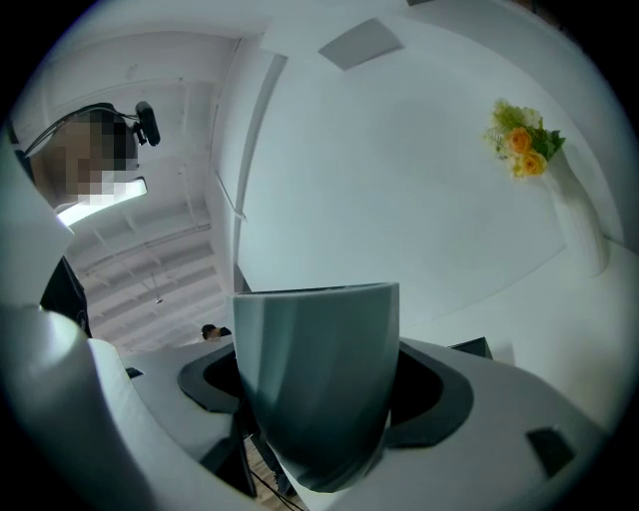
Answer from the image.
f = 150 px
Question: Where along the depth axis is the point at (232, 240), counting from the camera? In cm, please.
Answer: 160.0 centimetres

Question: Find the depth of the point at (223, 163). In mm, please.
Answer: 1168 millimetres

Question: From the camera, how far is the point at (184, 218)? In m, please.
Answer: 2.021 metres

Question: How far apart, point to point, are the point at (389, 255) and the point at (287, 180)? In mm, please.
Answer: 619 millimetres

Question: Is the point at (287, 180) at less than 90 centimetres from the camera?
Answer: yes

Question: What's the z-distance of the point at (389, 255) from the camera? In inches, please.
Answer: 19.3 inches

